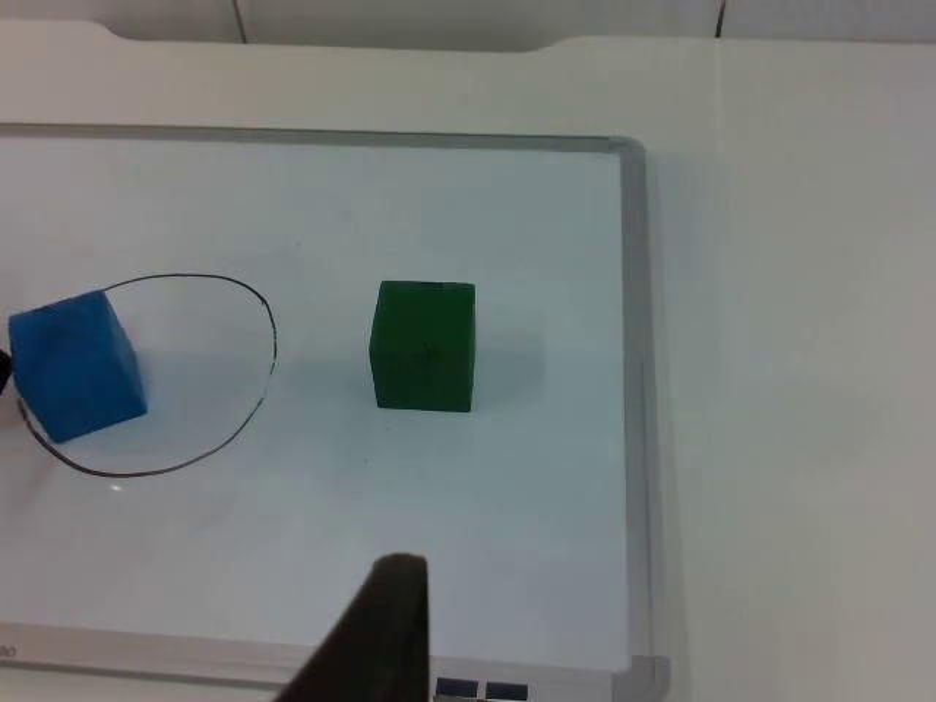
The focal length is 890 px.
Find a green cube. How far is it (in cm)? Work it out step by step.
Location: (426, 347)
Opposite edges: (419, 410), (424, 283)
Apparent size = sqrt((424 - 419)^2 + (410 - 283)^2) = 127 px
Actual size ≈ 6.6 cm
Depth = focal length * actual size / apparent size = 890 * 6.6 / 127 = 46.3 cm
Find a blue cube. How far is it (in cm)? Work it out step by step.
Location: (78, 367)
Opposite edges: (53, 303), (96, 431)
Apparent size = sqrt((96 - 53)^2 + (431 - 303)^2) = 135 px
Actual size ≈ 6.8 cm
Depth = focal length * actual size / apparent size = 890 * 6.8 / 135 = 44.8 cm
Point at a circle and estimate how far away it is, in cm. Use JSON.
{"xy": [271, 334], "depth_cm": 50.5}
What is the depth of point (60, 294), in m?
0.535
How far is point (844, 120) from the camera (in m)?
0.613
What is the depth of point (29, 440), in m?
0.467
